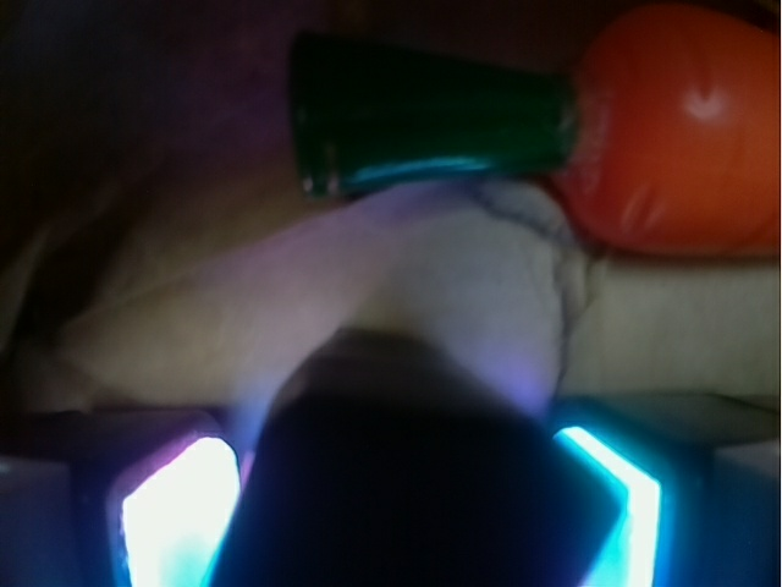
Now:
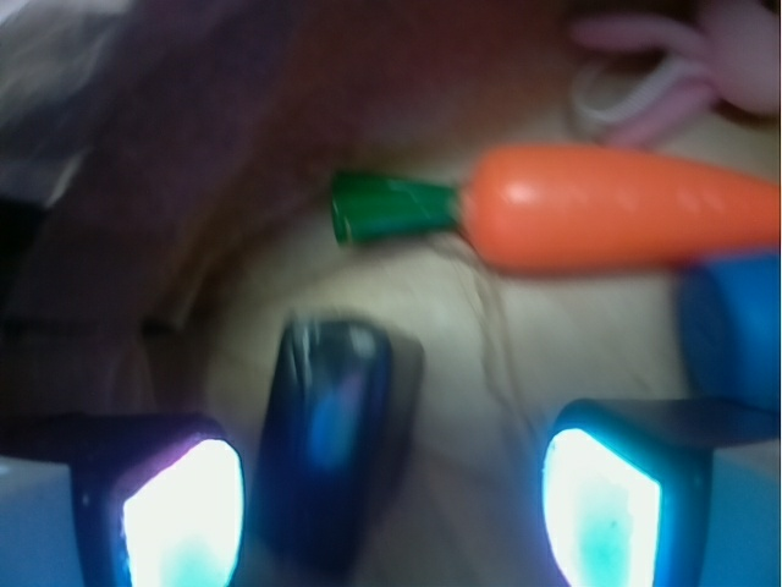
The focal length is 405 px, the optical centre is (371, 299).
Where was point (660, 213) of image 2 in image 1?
out of view
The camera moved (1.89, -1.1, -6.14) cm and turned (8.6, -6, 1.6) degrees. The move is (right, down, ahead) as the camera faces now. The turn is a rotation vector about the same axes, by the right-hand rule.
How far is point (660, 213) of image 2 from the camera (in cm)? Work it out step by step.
Same point in image 1: out of view, so can't triangulate
Depth by eye: about 8.8 cm
